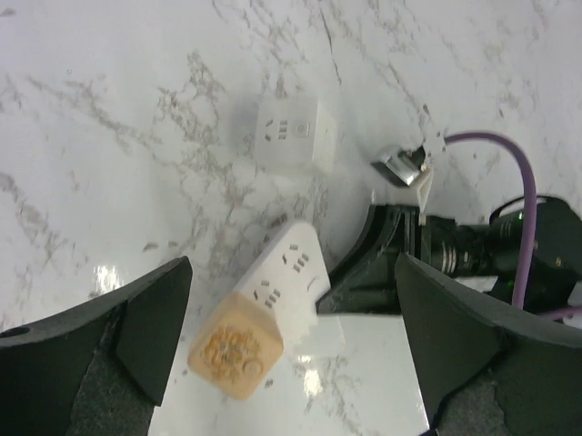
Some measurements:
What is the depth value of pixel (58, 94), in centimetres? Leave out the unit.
30.7
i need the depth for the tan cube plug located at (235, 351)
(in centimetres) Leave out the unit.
26.3
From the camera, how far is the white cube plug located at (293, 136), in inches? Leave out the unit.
12.1
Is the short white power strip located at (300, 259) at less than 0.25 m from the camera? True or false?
false
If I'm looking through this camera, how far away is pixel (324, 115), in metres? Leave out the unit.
0.314
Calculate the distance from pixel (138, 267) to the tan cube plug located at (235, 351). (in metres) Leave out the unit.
0.131
